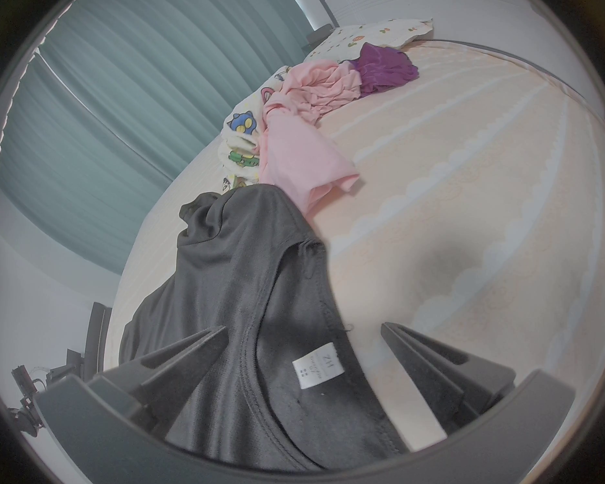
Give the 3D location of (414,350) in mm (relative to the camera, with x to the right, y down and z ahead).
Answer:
(49, 47, 56)

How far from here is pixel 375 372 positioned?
0.08m

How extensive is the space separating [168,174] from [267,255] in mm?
1646

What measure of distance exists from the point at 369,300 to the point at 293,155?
0.444 ft

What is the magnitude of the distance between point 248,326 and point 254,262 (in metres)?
0.06

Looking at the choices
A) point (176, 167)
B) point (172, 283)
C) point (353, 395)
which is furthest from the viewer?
point (176, 167)

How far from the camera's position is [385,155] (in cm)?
14.9

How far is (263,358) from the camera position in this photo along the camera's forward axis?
0.10 metres

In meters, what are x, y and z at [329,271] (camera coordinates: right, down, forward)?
(0.020, 0.021, 0.122)

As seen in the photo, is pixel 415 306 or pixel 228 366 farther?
pixel 228 366

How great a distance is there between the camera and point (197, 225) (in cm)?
21.2

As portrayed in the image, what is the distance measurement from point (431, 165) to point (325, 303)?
147 mm

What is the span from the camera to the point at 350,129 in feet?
0.66

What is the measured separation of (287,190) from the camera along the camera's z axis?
149 millimetres

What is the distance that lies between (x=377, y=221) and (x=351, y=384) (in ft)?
0.36

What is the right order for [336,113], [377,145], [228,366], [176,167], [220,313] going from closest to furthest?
[228,366]
[220,313]
[377,145]
[336,113]
[176,167]

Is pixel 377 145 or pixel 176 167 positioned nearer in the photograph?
pixel 377 145

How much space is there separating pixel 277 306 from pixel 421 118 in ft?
0.85

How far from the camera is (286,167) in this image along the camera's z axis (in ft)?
0.48

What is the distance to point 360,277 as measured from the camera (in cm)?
10.9

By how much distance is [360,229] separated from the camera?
0.414 ft

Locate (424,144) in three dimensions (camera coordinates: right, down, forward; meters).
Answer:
(0.122, -0.098, 0.131)

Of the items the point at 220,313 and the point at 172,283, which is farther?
the point at 172,283
